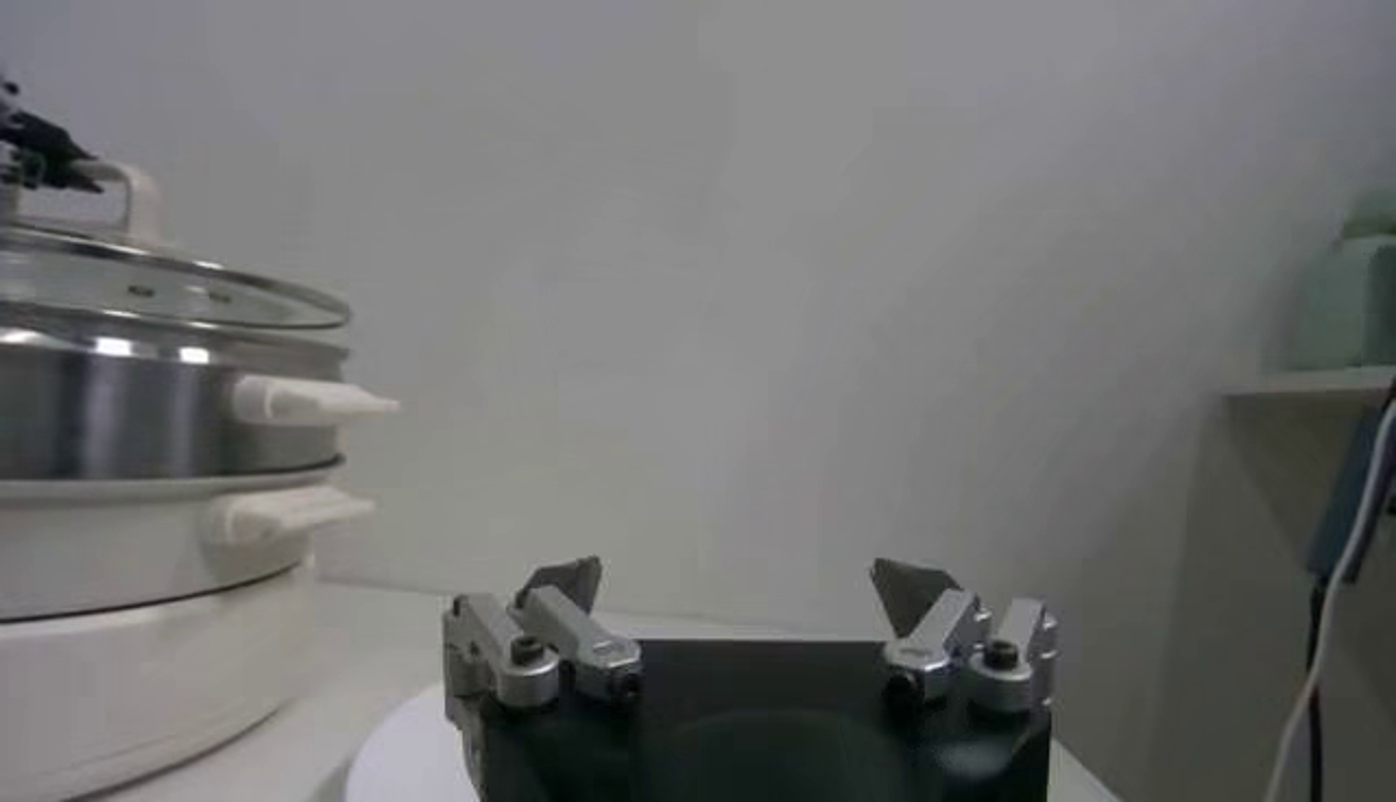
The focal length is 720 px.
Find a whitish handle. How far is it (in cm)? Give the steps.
Location: (254, 519)
Edge pixels: (206, 523), (373, 506)
Size in the image = sqrt((373 - 206)**2 + (523 - 506)**2) = 168 px
Physical size ~ 8.8 cm
Distance = focal length * physical size / size in the image = 720 * 8.8 / 168 = 37.7 cm
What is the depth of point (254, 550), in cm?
38.0
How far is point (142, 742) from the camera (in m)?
0.33
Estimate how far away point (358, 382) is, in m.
0.71
